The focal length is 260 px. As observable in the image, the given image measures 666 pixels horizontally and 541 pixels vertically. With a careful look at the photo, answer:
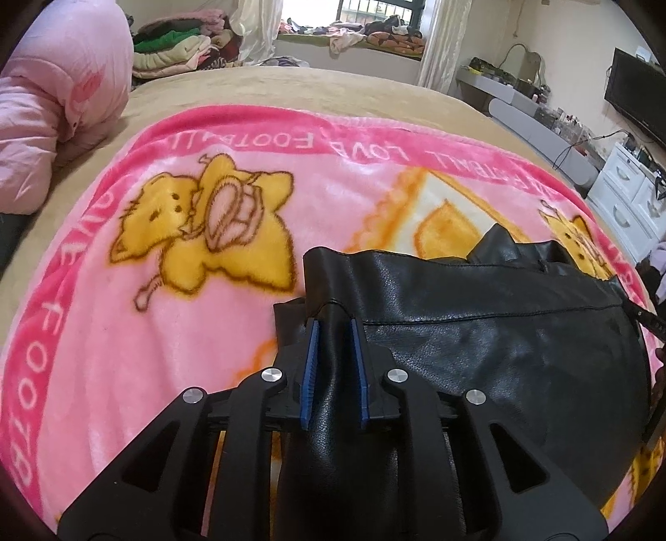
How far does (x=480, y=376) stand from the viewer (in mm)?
129

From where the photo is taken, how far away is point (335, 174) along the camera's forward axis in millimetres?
295

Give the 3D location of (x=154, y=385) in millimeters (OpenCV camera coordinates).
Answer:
(-110, 74, 117)

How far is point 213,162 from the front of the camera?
0.270m

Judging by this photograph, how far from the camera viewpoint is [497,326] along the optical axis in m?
0.154

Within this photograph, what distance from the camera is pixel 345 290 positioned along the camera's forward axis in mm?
141

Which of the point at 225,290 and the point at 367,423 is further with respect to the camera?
the point at 225,290

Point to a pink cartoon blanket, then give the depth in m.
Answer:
(125, 333), 0.134 m

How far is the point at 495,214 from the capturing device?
0.962 feet

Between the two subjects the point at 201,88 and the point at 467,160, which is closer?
the point at 467,160

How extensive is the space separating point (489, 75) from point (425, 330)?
293.2 centimetres

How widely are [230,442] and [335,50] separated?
8.859ft

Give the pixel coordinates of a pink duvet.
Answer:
(54, 104)

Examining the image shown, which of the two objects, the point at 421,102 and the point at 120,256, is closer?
the point at 120,256

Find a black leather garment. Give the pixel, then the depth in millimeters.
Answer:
(479,346), 143 millimeters

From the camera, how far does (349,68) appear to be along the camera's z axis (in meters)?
1.963

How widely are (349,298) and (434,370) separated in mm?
66

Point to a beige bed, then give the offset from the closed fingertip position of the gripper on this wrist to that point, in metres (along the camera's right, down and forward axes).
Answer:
(291, 88), offset (-0.128, -0.602, 0.542)

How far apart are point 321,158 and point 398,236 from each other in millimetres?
158

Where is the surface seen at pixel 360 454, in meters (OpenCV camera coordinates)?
(0.011, 0.075, 0.082)

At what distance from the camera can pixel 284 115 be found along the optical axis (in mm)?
390
